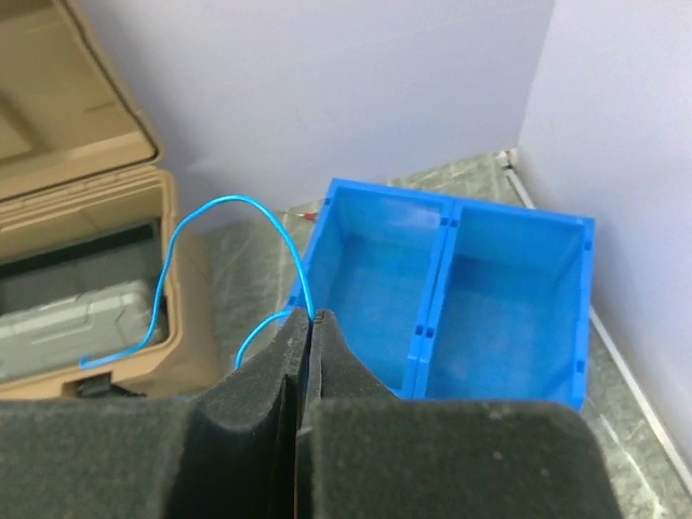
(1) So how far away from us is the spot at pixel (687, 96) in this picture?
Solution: 0.397 m.
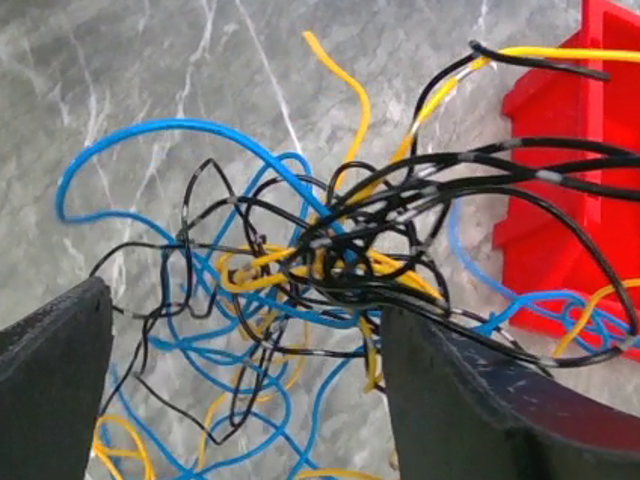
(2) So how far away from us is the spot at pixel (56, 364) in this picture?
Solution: 0.108 m.
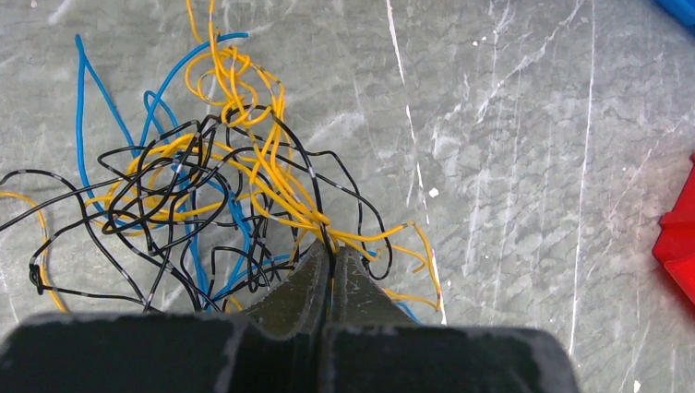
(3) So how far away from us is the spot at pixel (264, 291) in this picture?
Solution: 0.220 m.
